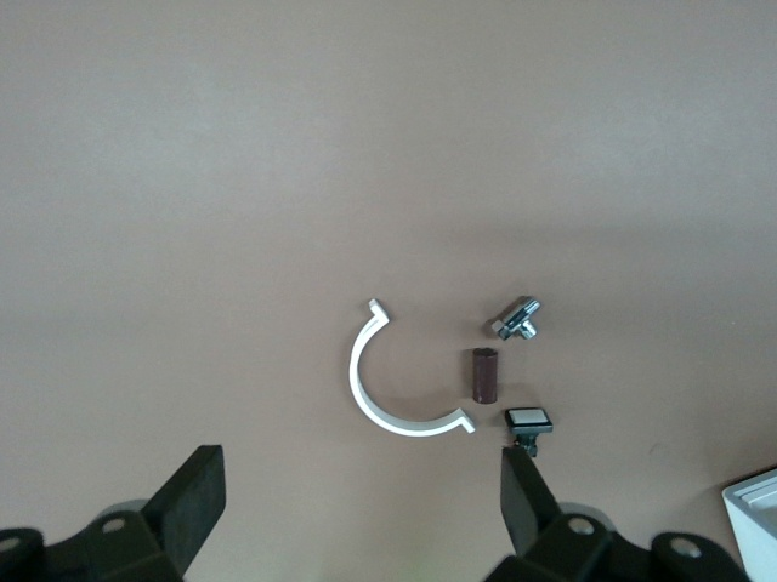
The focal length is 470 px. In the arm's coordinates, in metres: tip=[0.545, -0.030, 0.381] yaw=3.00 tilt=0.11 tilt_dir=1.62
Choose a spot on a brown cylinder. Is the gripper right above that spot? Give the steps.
Brown cylinder: at (483, 357)
Spot straight below the gripper: (376, 285)
Error right in the picture ~ 0.122 m
Error up in the picture ~ -0.083 m
Picture right, in the arm's axes = (cos(yaw), sin(yaw)) = (cos(3.00), sin(3.00)) = (-0.990, 0.141)
Picture up, in the arm's axes = (-sin(yaw), cos(yaw)) = (-0.141, -0.990)
Move = error right * picture right + error up * picture up = 0.122 * (-0.990, 0.141) + (-0.083) * (-0.141, -0.990) = (-0.109, 0.099) m
Target = tip + move = (0.545, -0.030) + (-0.109, 0.099) = (0.436, 0.069) m
Length of the move = sqrt((-0.109)**2 + 0.099**2) = 0.147 m
Lined up (within 0.02 m)? 0.147 >= 0.02, so no
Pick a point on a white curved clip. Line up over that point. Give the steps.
White curved clip: at (457, 418)
Spot straight below the gripper: (376, 285)
Error right in the picture ~ 0.093 m
Error up in the picture ~ -0.163 m
Picture right, in the arm's axes = (cos(yaw), sin(yaw)) = (cos(3.00), sin(3.00)) = (-0.990, 0.141)
Picture up, in the arm's axes = (-sin(yaw), cos(yaw)) = (-0.141, -0.990)
Move = error right * picture right + error up * picture up = 0.093 * (-0.990, 0.141) + (-0.163) * (-0.141, -0.990) = (-0.069, 0.174) m
Target = tip + move = (0.545, -0.030) + (-0.069, 0.174) = (0.476, 0.144) m
Length of the move = sqrt((-0.069)**2 + 0.174**2) = 0.187 m
Lined up before moving (within 0.02 m)? 0.187 >= 0.02, so no
